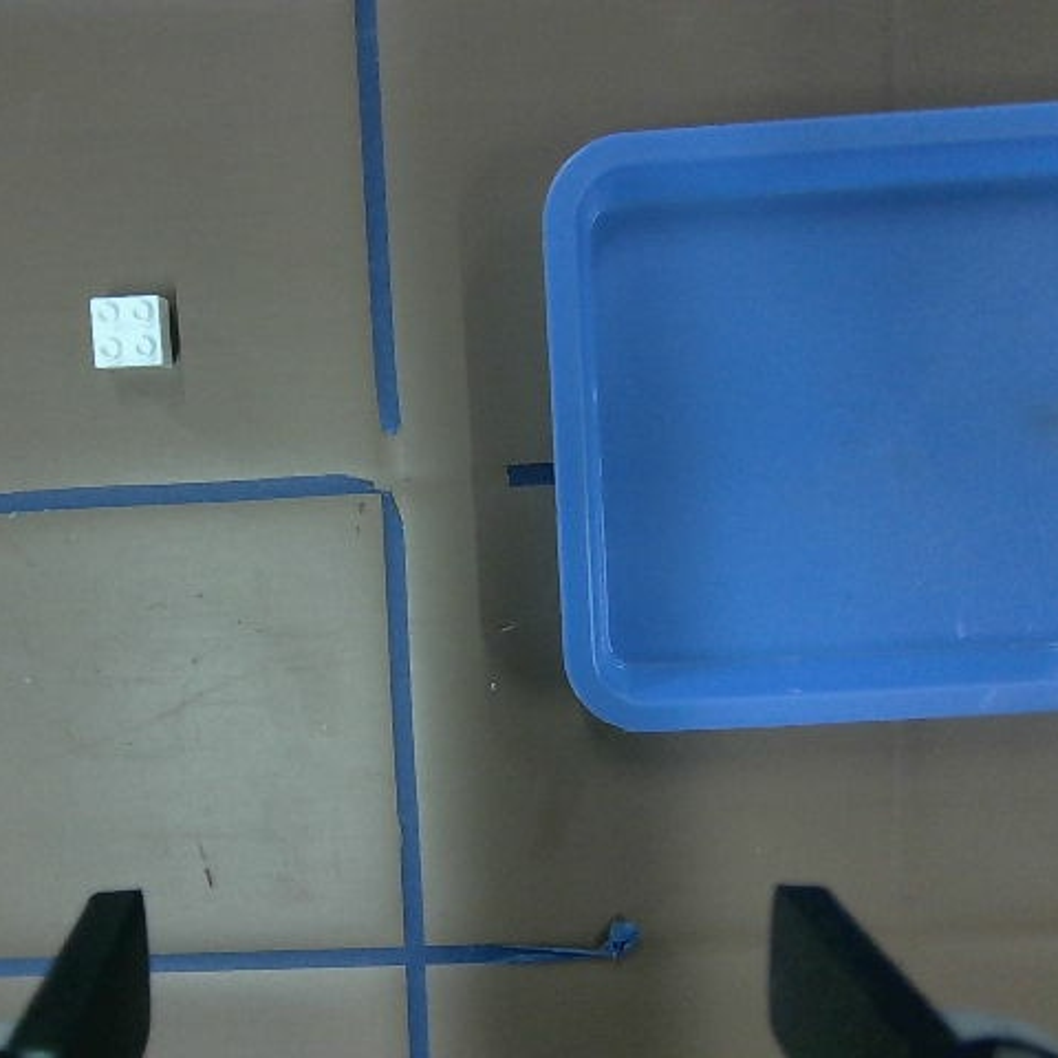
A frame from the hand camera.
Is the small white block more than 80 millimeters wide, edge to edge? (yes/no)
No.
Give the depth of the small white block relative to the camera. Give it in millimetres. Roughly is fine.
Close to 470 millimeters.
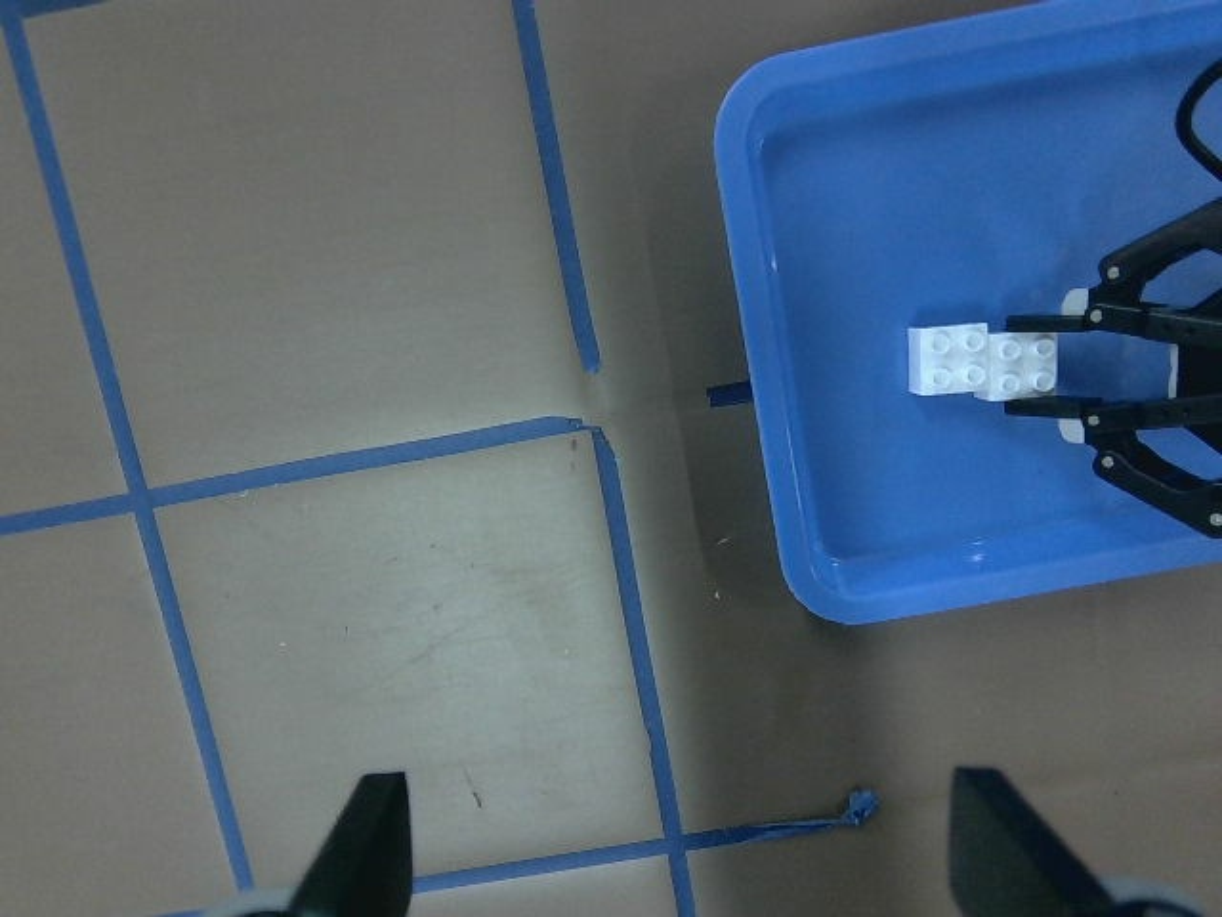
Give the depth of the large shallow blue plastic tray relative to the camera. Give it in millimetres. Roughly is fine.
Close to 422 millimeters.
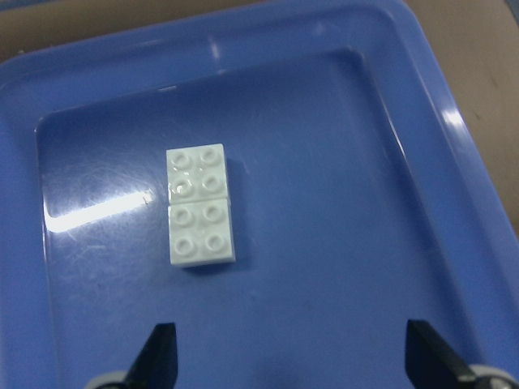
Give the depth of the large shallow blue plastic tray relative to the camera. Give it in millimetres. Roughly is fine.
Close to 215 millimeters.
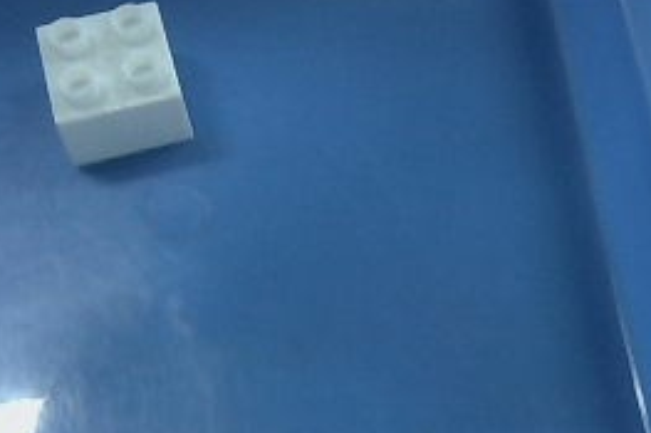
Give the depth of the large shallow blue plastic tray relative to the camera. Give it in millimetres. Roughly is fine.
Close to 283 millimeters.
